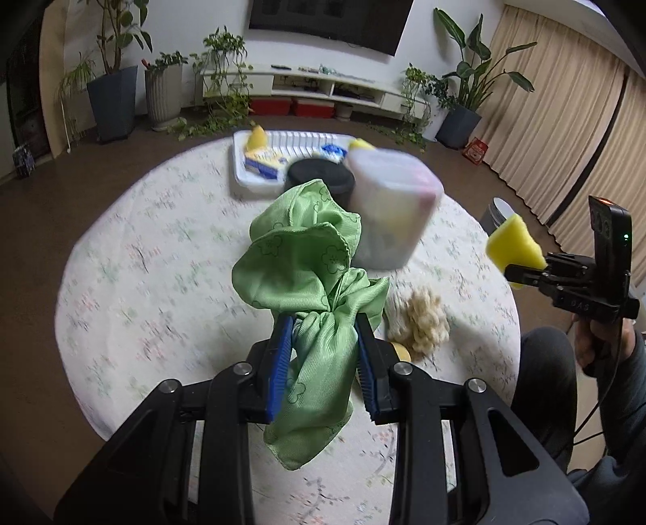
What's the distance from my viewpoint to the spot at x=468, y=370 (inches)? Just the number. 9.5
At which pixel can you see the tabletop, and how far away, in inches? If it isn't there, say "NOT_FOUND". x=162, y=259, 9.9 inches
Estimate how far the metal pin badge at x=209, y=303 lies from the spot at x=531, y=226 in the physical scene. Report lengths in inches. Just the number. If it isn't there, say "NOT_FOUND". NOT_FOUND
